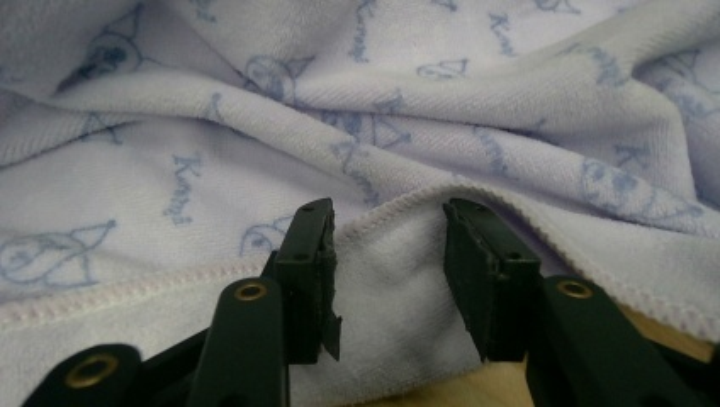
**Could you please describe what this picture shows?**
A black two-fingered gripper is positioned at the stitched edge of a rumpled pale cloth printed with blue drawings and lettering, with a bit of light brown surface visible below.

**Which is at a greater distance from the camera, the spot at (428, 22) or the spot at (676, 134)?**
spot at (428, 22)

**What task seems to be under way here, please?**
The gripper seems to be about to grasp the edge of the cloth, or has just let go of it.

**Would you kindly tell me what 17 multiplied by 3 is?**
17 multiplied by 3 is 51.

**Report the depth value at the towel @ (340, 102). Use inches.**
4.6

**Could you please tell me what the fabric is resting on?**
The fabric is lying on a light brown surface that looks like wood.

